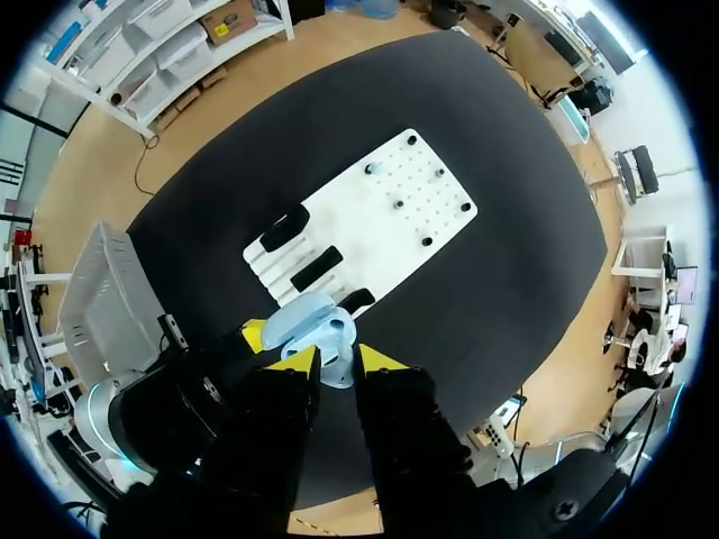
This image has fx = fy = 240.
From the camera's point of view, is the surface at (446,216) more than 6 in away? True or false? true
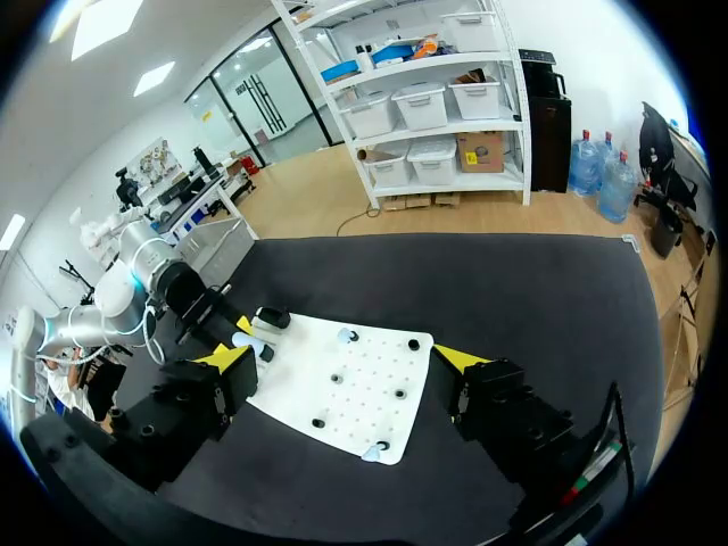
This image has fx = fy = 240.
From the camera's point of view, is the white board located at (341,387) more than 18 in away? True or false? false
